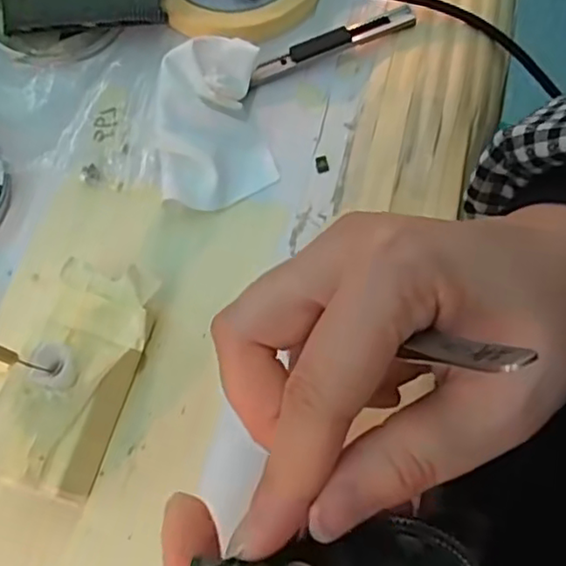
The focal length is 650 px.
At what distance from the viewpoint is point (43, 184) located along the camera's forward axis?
30.1 centimetres

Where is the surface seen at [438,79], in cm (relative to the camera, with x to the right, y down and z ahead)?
(7.9, -10.3, 31.7)

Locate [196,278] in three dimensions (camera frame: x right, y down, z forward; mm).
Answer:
(-38, -3, 291)

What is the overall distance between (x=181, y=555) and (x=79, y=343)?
10.0 centimetres

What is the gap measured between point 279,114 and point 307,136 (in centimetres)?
1.9

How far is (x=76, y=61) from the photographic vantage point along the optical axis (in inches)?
13.09

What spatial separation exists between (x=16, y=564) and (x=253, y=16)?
268 millimetres

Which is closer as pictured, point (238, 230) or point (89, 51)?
point (238, 230)

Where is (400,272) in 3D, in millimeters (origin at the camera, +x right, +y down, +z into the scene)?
(30, -3, 165)

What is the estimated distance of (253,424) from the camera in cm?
18.2

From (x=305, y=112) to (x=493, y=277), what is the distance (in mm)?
180

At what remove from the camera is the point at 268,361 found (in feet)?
0.592

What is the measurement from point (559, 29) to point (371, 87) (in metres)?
0.405

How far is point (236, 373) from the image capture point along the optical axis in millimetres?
181

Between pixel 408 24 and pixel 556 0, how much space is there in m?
0.403

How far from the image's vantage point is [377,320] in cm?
16.3

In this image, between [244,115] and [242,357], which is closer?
[242,357]

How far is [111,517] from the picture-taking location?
260 millimetres

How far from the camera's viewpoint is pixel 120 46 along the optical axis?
0.331 m

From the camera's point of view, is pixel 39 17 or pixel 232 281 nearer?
pixel 232 281

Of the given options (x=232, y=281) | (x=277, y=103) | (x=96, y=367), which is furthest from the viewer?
(x=277, y=103)

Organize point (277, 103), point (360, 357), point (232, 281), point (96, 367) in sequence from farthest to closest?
1. point (277, 103)
2. point (232, 281)
3. point (96, 367)
4. point (360, 357)

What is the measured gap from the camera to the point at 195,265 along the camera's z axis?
11.47 inches
